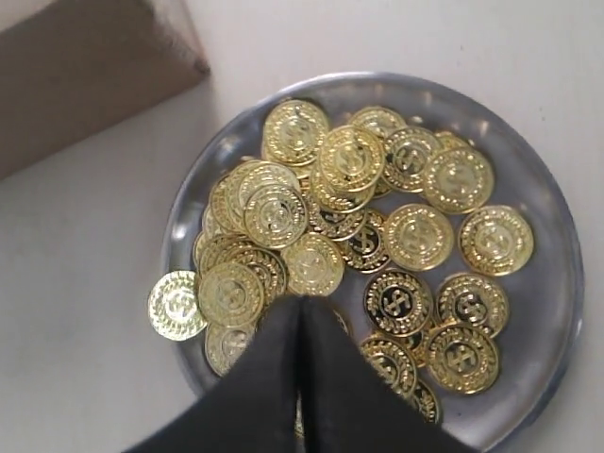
What's the camera's distance to the spot at pixel [221, 153]? Use a full sentence.
The spot at pixel [221, 153] lies at roughly 24.5 centimeters from the camera.
in the picture how much farther away the spot at pixel [197, 37] is than the spot at pixel [540, 398]
Use a full sentence.
Depth-wise, the spot at pixel [197, 37] exceeds the spot at pixel [540, 398] by 5.0 centimeters.
What's the distance to the round shiny silver metal plate at [552, 203] from the camera position? Use a full sentence.
The distance from the camera to the round shiny silver metal plate at [552, 203] is 22.2 centimeters.
Distance of the spot at pixel [499, 439] from camera < 50 centimeters? Write 1 for yes and 0 for no.
1
From the camera, how far is the spot at pixel [188, 207]? Use a full sentence.
The spot at pixel [188, 207] lies at roughly 24.5 centimeters from the camera.
Please report the distance between the lens and the spot at pixel [516, 43]. Use a full sentence.
In this image, the depth of the spot at pixel [516, 43] is roughly 23.5 centimeters.
Along the viewing direction, how far away is the spot at pixel [342, 295]? Use a full sentence.
The depth at the spot at pixel [342, 295] is 24.1 centimeters.
What's the spatial distance between the round shiny silver metal plate at [552, 203] and the spot at pixel [188, 207]? Use a full sentence.
A string stretched from the round shiny silver metal plate at [552, 203] to the spot at pixel [188, 207] would measure 18.0 centimeters.
